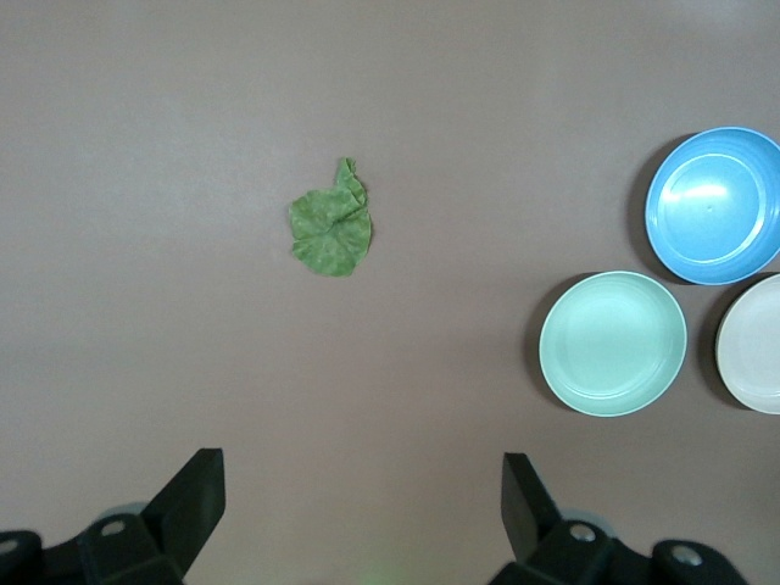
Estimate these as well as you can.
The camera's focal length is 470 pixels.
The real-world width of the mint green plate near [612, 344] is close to 196 millimetres.
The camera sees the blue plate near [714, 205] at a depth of 610 millimetres.
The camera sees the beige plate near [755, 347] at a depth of 639 millimetres.
